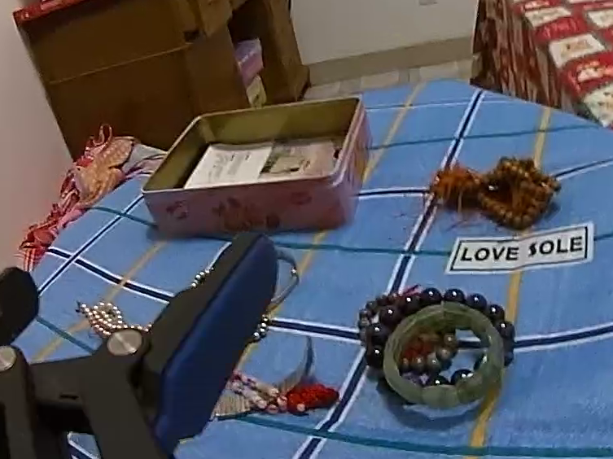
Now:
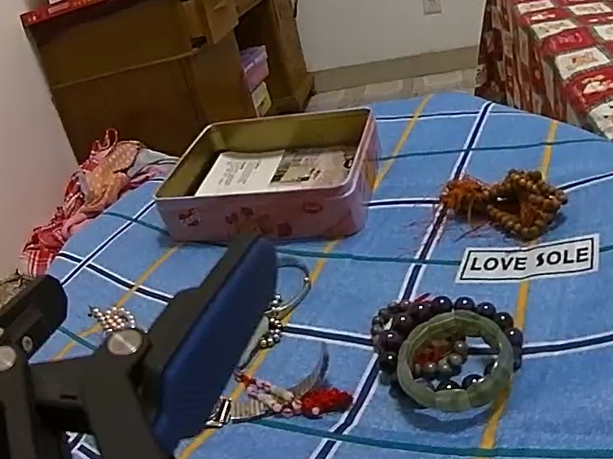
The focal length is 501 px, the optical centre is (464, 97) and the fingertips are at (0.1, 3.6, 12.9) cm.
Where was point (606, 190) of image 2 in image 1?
[600, 178]
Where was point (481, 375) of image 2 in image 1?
[470, 370]
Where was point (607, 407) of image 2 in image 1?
[603, 403]
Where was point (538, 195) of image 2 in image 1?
[530, 183]
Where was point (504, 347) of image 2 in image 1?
[494, 341]
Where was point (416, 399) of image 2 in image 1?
[403, 395]
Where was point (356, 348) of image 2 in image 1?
[343, 342]
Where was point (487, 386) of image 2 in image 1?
[476, 382]
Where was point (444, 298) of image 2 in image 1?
[434, 290]
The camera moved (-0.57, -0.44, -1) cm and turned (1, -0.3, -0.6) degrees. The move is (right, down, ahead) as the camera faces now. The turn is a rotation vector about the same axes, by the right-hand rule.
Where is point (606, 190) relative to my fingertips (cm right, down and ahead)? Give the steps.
In image 1: (600, 178)
Lens distortion: small
Without the rotation = (600, 178) rotated by (-1, 0.3, 0.6) degrees = (602, 189)
Shift in x = 602 - 606 = -4 px, too small to triangulate
Depth: about 36.5 cm
Right of the camera: about 10.8 cm
Down from the camera: about 7.1 cm
From the fingertips = (right, down, depth) - fingertips = (10.8, 7.1, 36.5) - (0.1, 3.6, 12.9) = (10.7, 3.5, 23.6) cm
Would closing now pinch that exact spot? no
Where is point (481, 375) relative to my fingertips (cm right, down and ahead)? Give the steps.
In image 1: (470, 370)
Lens distortion: too large to triangulate
Depth: about 24.7 cm
Right of the camera: about 0.9 cm
Down from the camera: about 15.4 cm
From the fingertips = (right, down, depth) - fingertips = (0.9, 15.4, 24.7) - (0.1, 3.6, 12.9) = (0.8, 11.8, 11.8) cm
Would closing now pinch that exact spot? no
